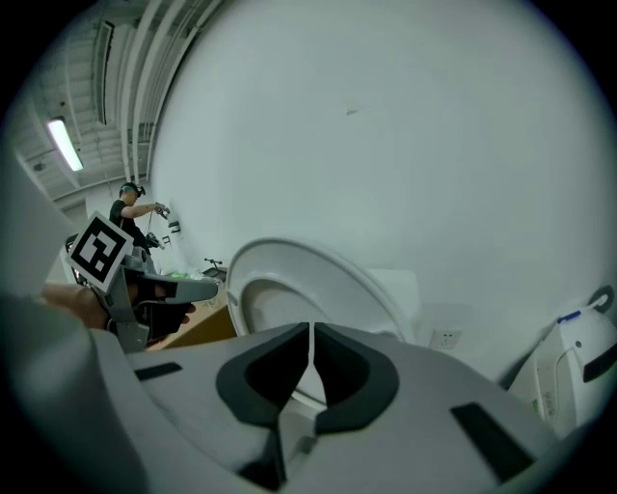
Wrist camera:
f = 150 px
Q: Taking 200 millimetres as the threshold, is the point at [432, 312] beyond it from the camera? Reply YES or NO.
A: YES.
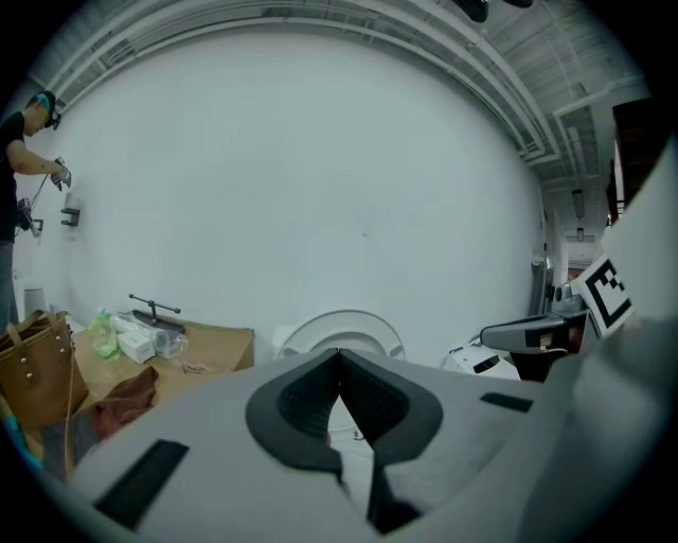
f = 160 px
Q: Taking 200 millimetres as the threshold, is the seat located at [341, 323] beyond it from the camera? Reply YES or NO.
A: YES.
